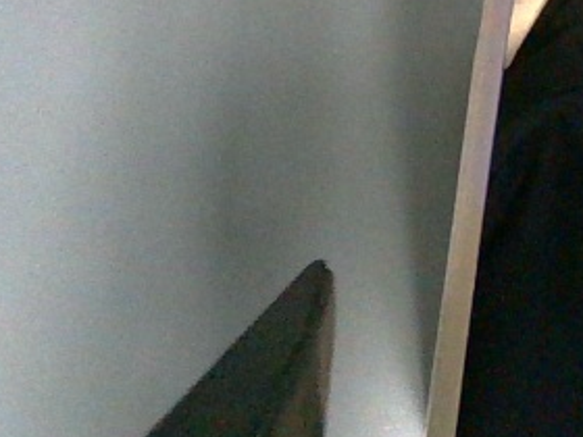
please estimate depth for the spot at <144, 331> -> Around 33.0 centimetres
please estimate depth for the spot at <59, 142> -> Around 33.7 centimetres
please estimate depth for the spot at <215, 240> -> Around 32.7 centimetres
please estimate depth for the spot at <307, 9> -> Around 32.4 centimetres
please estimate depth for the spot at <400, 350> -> Around 31.6 centimetres
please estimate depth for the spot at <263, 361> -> Around 8.5 centimetres
